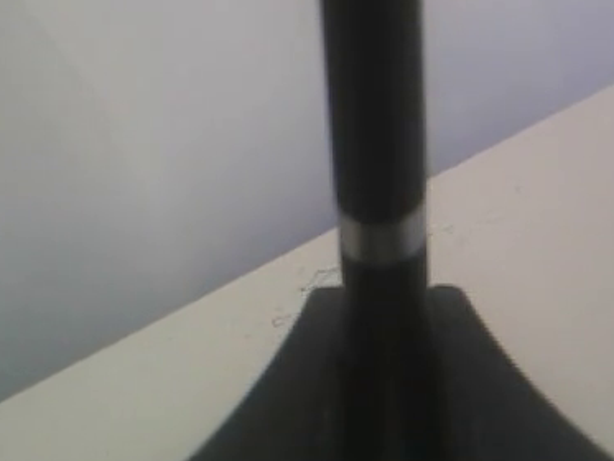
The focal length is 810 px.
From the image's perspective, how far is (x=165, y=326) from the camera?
0.437 m

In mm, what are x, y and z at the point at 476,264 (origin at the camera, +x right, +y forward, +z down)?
(80, 384, 16)

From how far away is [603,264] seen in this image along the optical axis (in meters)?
0.357

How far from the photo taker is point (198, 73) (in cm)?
43.3

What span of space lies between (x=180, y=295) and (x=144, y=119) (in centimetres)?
12.7

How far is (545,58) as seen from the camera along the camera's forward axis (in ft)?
1.580

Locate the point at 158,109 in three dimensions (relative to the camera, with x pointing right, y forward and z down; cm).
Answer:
(-8.0, 44.1, -6.5)

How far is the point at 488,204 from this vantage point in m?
0.405

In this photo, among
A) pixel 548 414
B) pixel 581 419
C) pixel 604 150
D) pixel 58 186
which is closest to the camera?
pixel 548 414

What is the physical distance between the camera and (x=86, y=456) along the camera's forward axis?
0.400 metres

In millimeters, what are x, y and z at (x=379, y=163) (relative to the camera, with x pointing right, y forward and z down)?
(7, 82, -7)

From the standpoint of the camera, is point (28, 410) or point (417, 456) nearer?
point (417, 456)

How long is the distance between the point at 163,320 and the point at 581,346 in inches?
8.47

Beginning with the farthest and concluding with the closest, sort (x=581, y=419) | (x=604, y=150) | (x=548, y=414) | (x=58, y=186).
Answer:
(x=58, y=186) > (x=604, y=150) > (x=581, y=419) > (x=548, y=414)

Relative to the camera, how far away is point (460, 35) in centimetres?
45.8

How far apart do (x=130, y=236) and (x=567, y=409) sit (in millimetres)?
270

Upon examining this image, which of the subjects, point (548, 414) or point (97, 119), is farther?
point (97, 119)

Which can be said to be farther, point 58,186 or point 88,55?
point 58,186

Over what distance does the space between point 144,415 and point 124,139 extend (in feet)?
0.472

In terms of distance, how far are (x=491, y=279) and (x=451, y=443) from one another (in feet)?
0.972

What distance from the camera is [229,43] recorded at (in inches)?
16.79

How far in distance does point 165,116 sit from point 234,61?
48 millimetres

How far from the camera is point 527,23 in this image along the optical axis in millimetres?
464
